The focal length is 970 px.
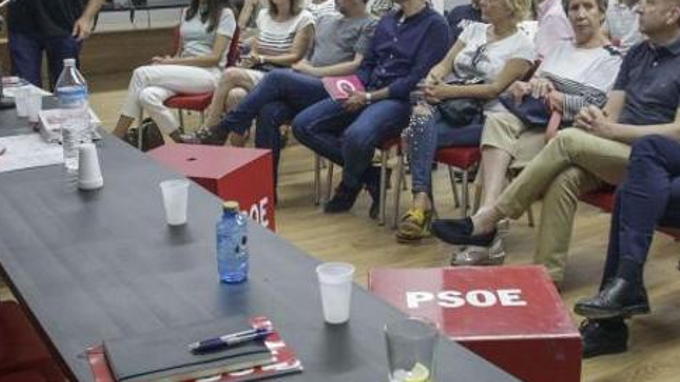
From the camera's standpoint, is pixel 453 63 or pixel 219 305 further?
pixel 453 63

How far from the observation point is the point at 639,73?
369 cm

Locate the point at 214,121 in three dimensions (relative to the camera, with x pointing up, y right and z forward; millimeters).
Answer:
(381, -682, 5383)

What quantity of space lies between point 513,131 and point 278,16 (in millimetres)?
1882

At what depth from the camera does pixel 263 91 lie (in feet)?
16.6

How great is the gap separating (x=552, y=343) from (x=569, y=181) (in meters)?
1.48

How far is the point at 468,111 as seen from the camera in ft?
14.6

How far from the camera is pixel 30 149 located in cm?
306

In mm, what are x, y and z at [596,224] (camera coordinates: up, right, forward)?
(-164, 1258, 4688)

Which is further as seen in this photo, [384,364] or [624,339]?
[624,339]

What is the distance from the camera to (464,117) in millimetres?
4441

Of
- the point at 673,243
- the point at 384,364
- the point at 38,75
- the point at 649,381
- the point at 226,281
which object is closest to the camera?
the point at 384,364

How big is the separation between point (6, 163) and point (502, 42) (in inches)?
95.2

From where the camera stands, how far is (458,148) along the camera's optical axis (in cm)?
439

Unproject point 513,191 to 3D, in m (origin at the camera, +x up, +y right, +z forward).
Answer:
(0.00, 0.69, 3.82)

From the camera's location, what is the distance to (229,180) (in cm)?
358

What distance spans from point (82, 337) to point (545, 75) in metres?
2.91

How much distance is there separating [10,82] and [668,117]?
258cm

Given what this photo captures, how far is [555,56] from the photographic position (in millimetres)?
4243

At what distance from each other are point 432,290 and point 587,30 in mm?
2051

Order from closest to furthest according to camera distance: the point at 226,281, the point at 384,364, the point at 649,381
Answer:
the point at 384,364 < the point at 226,281 < the point at 649,381

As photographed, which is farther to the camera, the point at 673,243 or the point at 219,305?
the point at 673,243

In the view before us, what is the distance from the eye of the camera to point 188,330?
1743 mm
